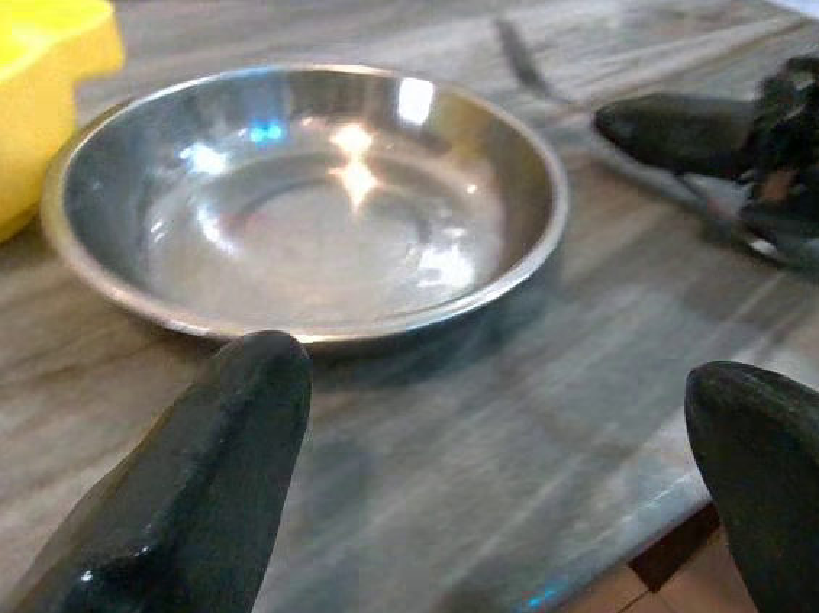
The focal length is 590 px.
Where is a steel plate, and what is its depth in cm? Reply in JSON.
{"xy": [308, 205], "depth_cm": 21.1}
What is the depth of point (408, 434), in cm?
15.2
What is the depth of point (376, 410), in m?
0.155
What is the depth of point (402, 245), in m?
0.202
